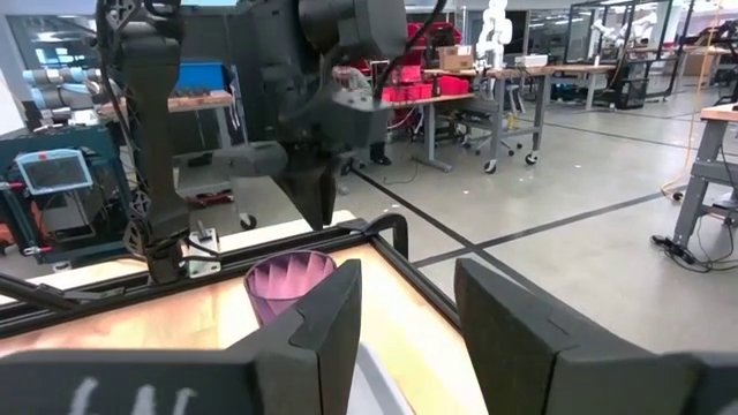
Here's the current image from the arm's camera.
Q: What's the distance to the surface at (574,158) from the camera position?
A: Roughly 410.1 centimetres from the viewpoint.
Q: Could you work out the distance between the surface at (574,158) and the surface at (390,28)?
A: 445.8 centimetres or so.
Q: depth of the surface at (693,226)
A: Approximately 227.2 centimetres.
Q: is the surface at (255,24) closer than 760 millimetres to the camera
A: Yes
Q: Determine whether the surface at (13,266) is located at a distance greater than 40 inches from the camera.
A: Yes
